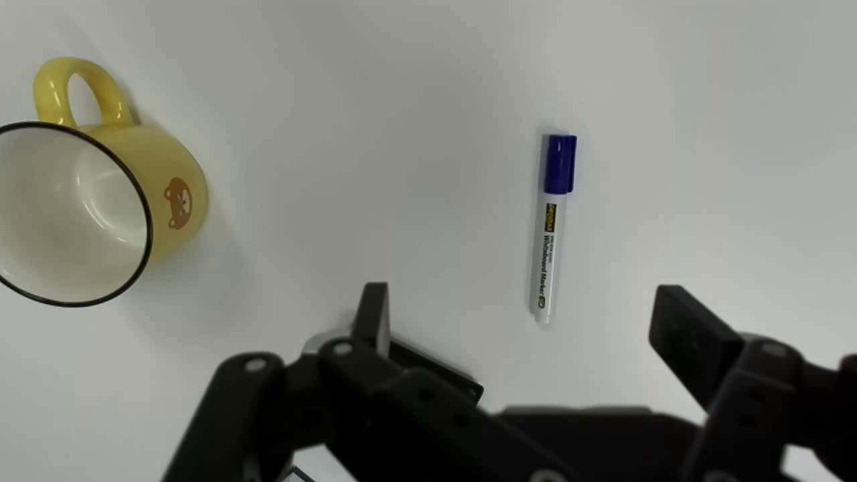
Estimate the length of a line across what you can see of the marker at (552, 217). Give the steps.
Actual span: about 13.0 cm
Endpoints: (537, 321), (564, 135)
Apparent span = sqrt((564 - 537)^2 + (321 - 135)^2) = 188 px
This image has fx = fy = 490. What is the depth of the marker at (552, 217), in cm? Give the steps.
Distance = focal length * actual span / apparent span = 490 * 13.0 / 188 = 33.9 cm
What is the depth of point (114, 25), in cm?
30.0
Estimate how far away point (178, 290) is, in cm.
35.1
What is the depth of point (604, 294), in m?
0.358
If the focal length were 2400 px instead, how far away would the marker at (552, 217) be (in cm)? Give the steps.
Distance = focal length * actual span / apparent span = 2400 * 13.0 / 188 = 166.0 cm
